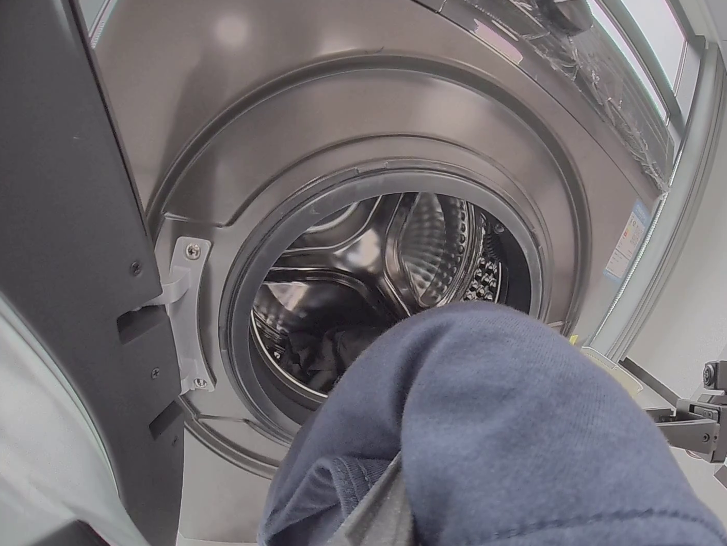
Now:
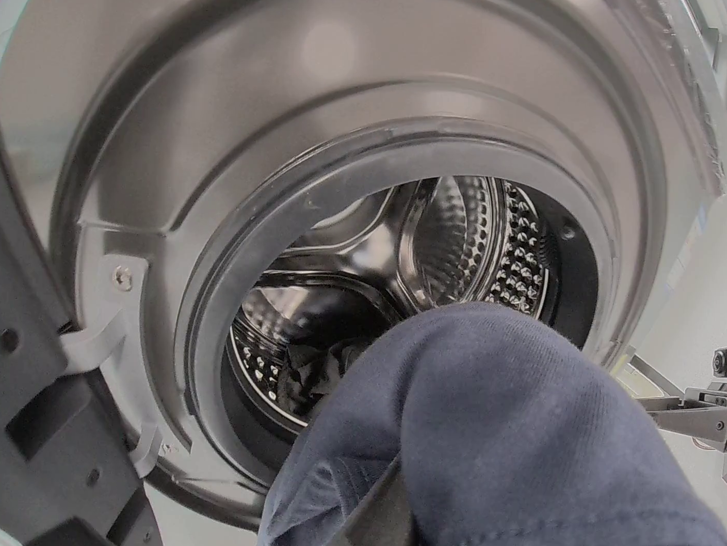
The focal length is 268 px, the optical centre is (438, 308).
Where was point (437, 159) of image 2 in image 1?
[389, 184]
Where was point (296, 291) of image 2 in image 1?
[297, 286]
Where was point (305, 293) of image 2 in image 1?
[305, 288]
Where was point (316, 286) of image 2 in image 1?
[314, 281]
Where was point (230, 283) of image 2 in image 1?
[264, 256]
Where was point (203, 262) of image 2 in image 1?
[248, 243]
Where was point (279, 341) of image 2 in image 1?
[281, 331]
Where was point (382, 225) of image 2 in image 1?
[370, 230]
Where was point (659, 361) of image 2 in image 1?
[647, 363]
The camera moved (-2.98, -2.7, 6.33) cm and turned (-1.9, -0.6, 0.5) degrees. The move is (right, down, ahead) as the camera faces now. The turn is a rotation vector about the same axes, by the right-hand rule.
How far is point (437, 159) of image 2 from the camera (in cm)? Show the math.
In image 1: (389, 184)
Lens distortion: too large to triangulate
Depth by eye ~ 9.3 cm
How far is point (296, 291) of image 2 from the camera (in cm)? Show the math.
In image 1: (297, 286)
Lens distortion: too large to triangulate
Depth by eye ~ 39.1 cm
